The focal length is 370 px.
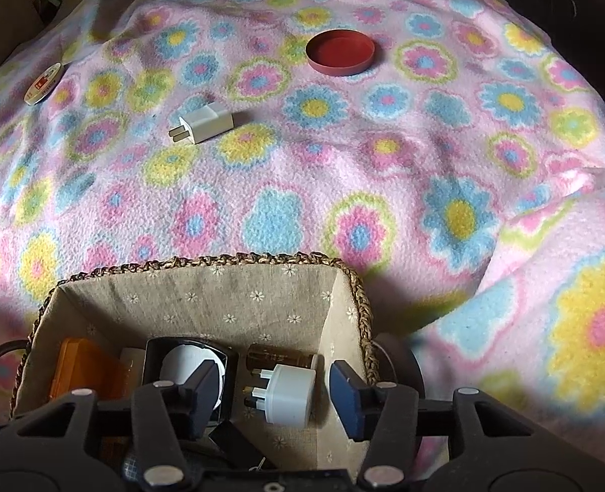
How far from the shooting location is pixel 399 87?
340mm

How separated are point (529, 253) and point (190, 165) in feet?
0.81

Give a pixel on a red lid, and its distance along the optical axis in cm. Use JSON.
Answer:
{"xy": [340, 52], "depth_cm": 37.8}

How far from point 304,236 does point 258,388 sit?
10.8 cm

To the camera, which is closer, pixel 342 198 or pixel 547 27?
pixel 342 198

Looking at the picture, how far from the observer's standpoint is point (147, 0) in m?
0.52

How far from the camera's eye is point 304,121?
1.075 ft

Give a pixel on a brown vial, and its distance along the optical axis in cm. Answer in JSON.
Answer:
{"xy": [278, 355], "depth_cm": 26.5}

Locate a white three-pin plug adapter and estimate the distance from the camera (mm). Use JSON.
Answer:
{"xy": [289, 394], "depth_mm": 228}

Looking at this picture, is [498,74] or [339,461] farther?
[498,74]

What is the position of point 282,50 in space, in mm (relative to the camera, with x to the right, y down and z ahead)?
(-20, -229, 396)

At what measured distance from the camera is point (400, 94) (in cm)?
33.3

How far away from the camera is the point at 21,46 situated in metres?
0.55

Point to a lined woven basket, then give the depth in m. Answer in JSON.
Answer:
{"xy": [215, 290], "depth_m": 0.243}

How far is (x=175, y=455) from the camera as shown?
5.8cm

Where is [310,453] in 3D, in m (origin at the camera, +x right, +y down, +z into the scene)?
(0.008, 0.146, 0.237)

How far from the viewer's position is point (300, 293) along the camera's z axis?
24.0 cm

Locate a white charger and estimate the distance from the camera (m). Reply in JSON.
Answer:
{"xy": [205, 123], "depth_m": 0.306}

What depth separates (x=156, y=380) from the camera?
0.838ft

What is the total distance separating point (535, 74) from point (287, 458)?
0.44 metres

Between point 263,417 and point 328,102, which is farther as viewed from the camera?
point 328,102

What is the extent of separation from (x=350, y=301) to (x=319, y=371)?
3.04 inches

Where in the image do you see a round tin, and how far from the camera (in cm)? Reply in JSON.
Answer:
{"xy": [42, 84], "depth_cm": 39.5}
